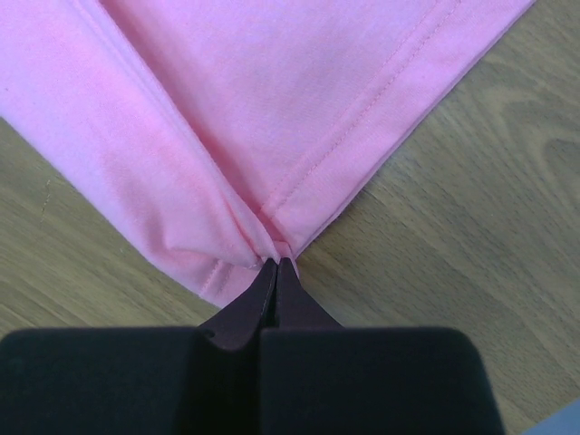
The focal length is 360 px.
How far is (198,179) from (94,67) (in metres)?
0.059

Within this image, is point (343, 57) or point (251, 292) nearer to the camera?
point (251, 292)

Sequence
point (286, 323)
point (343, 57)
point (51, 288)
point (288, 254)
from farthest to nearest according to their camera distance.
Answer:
point (51, 288), point (288, 254), point (343, 57), point (286, 323)

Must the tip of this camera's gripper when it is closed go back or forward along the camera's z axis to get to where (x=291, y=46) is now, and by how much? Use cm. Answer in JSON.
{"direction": "back", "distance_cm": 1.9}

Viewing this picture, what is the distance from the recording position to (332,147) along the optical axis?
0.461 feet

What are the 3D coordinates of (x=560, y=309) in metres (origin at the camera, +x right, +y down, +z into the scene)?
(0.117, 0.039, 0.155)

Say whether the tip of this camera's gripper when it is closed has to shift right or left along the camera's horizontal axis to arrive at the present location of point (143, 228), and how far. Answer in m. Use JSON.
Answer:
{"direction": "left", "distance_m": 0.059}

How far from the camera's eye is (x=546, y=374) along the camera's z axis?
16.6 cm

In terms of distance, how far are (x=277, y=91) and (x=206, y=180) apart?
46mm

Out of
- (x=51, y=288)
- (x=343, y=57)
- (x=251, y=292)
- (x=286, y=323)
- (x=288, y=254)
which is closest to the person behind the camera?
(x=286, y=323)

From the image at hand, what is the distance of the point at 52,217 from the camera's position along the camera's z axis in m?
0.162

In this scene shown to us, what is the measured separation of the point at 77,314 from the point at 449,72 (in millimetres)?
199

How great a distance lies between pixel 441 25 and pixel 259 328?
0.388ft

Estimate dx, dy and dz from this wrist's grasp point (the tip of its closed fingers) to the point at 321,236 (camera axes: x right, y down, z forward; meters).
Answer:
(0.018, -0.012, 0.004)

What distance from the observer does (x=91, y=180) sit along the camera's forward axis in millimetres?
152

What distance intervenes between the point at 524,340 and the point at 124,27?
21.3 centimetres

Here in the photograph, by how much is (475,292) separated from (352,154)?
82 millimetres

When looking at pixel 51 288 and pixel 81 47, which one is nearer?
pixel 81 47

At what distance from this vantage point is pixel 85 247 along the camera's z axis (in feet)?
0.543

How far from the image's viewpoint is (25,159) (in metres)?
0.154

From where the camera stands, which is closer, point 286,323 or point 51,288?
point 286,323

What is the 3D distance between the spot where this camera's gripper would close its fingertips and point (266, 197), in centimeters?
2.9

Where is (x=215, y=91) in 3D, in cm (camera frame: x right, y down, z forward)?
(-3.0, -5.0, 13.8)

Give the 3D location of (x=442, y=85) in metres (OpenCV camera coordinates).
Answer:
(0.055, -0.049, 0.130)

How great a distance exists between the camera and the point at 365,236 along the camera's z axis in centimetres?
15.2

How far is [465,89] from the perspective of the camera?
0.130 meters

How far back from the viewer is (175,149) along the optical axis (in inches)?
5.76
